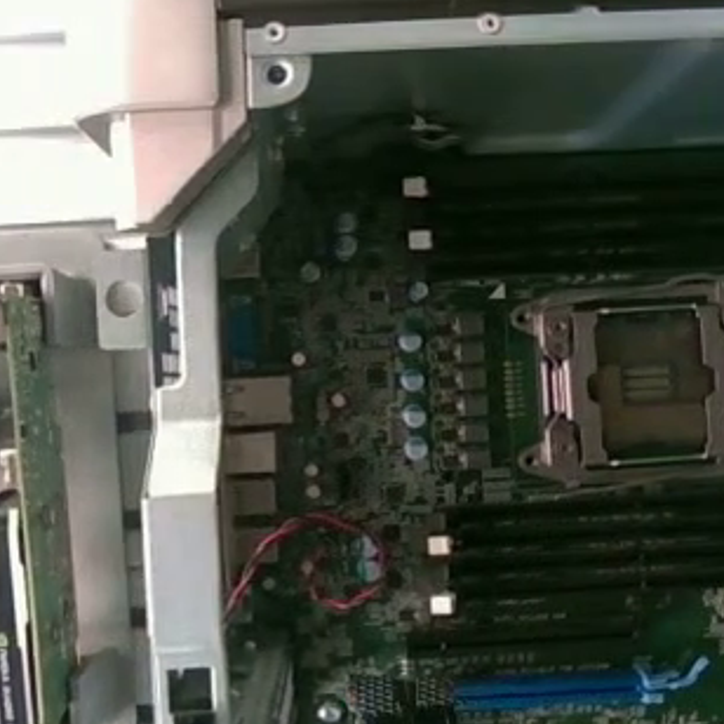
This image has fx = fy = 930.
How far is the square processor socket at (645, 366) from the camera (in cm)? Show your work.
Real span ≈ 7.5 cm
Endpoints: (641, 287), (651, 479)
Apparent span = √((651 - 641)² + (479 - 287)²) = 192 px
Depth = focal length · real span / apparent span = 930 · 7.5 / 192 = 36.3 cm
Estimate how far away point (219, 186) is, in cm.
22.7
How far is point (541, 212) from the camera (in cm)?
36.1
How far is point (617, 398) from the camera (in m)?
0.358
